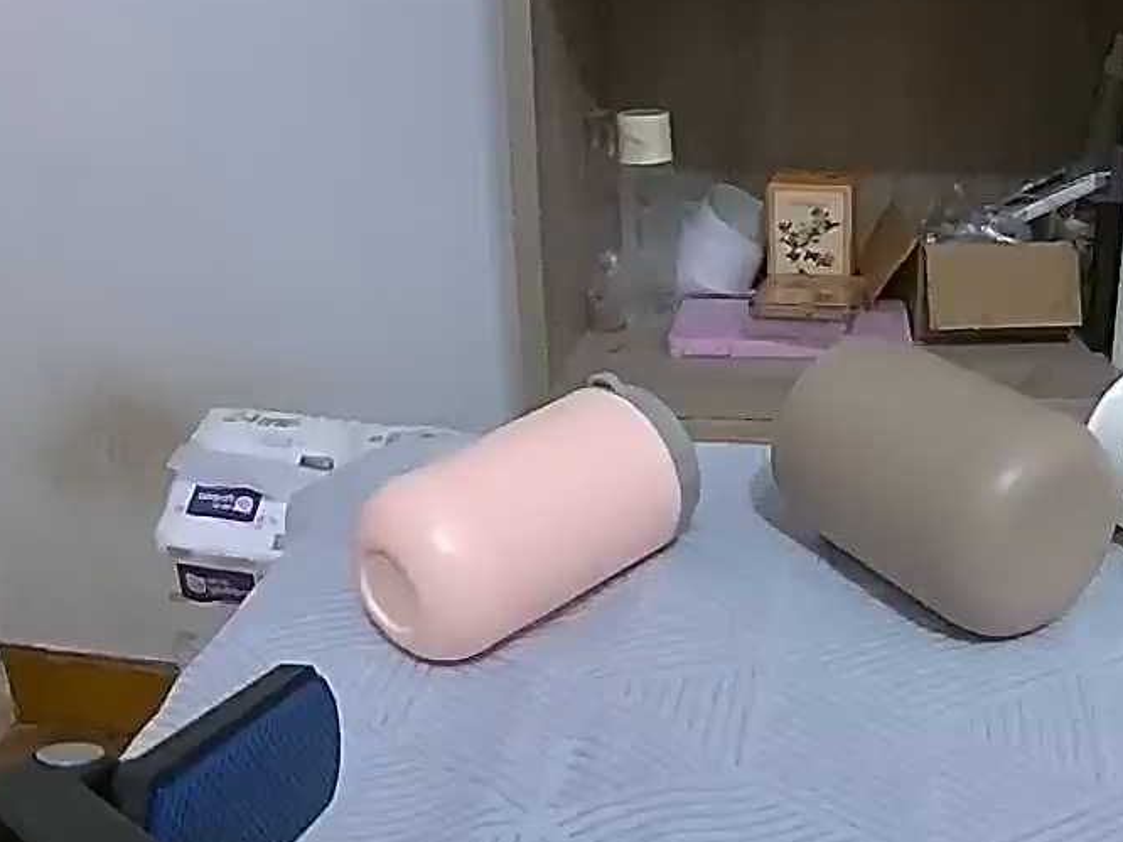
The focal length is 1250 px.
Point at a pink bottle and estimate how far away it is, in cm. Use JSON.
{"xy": [565, 495], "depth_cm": 38.2}
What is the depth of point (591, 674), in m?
0.365
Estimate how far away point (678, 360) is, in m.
0.881
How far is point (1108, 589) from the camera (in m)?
0.410
